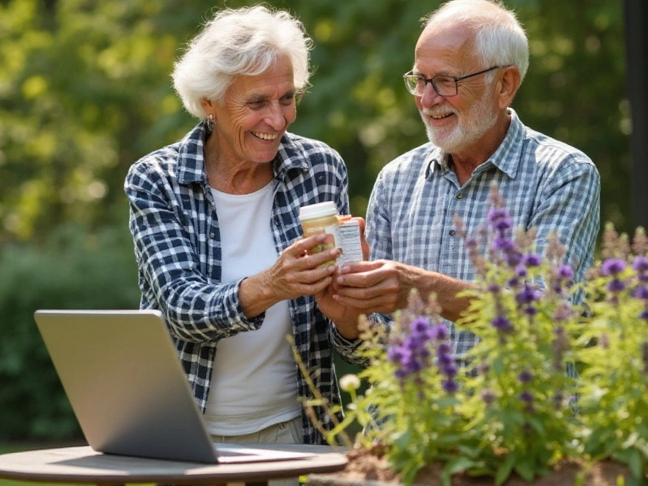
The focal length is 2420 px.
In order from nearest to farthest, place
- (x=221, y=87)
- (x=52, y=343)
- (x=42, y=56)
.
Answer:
(x=52, y=343), (x=221, y=87), (x=42, y=56)

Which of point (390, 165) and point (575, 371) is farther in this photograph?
point (390, 165)

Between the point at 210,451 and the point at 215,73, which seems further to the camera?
the point at 215,73

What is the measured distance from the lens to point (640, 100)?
29.1ft

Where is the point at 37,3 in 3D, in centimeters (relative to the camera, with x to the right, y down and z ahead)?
(-441, -370, 3726)

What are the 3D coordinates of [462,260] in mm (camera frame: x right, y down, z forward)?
(416, 52, 7242)

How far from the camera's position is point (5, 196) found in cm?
4932

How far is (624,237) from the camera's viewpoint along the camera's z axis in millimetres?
5025

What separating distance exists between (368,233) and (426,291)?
1.27 meters

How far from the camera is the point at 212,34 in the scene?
282 inches

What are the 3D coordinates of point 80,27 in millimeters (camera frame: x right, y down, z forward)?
(-2671, -2368, 26559)

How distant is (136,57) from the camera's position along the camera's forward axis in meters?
25.9

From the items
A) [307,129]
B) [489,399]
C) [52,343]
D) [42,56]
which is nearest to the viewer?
[489,399]

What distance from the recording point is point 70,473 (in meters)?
5.33

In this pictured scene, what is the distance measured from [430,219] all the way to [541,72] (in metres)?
13.9

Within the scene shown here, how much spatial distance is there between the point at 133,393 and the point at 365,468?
63 centimetres

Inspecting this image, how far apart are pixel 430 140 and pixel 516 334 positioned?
2.53 metres

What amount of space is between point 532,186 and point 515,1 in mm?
9318

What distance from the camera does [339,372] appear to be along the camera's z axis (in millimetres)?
19437

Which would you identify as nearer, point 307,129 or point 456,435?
point 456,435

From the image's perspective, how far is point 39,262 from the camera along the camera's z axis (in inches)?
863

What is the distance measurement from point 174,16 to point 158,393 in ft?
57.1

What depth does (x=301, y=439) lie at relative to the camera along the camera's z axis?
23.3 feet
